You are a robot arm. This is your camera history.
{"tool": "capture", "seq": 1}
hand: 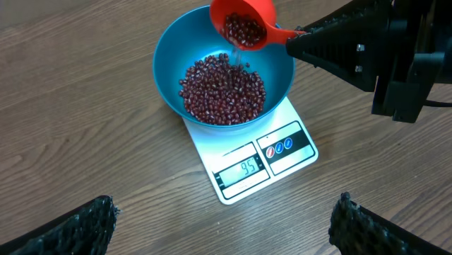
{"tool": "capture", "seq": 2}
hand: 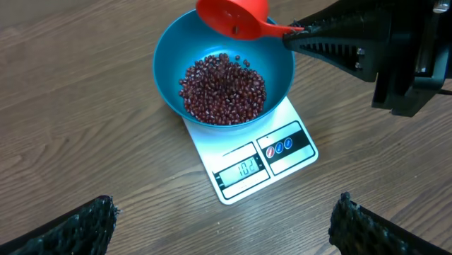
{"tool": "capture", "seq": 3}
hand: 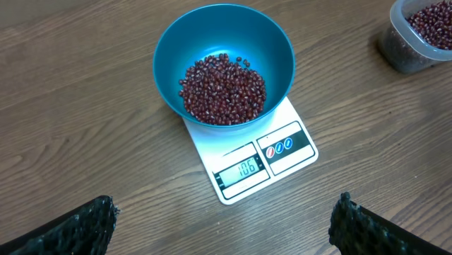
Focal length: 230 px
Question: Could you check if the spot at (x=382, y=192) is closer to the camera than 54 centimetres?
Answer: yes

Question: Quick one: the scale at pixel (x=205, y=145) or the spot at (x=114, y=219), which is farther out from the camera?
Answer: scale at pixel (x=205, y=145)

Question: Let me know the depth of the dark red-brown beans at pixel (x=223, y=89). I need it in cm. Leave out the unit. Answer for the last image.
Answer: 31.3

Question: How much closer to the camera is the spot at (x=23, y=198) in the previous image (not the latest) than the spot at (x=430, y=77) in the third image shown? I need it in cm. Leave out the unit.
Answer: 5.7

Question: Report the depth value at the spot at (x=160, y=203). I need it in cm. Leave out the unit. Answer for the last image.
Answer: 31.7

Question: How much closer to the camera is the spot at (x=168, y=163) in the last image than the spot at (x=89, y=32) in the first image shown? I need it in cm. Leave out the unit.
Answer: 7.9

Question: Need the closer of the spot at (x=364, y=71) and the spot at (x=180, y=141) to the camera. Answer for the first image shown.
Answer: spot at (x=364, y=71)

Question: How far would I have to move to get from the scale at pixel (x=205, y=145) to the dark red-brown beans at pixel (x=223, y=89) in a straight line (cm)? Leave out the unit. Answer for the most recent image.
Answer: 8.1

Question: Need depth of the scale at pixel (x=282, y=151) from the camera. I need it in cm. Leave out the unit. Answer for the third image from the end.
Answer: 32.1

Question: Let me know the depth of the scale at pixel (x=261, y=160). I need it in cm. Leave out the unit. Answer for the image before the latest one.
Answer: 31.7

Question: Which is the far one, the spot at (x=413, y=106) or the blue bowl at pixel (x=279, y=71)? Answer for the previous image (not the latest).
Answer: blue bowl at pixel (x=279, y=71)

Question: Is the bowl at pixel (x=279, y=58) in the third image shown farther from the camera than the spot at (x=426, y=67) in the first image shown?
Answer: yes

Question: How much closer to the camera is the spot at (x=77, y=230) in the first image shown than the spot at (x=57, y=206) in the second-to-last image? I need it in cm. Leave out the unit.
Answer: 24.3

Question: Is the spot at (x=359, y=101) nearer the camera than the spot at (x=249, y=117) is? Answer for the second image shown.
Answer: no

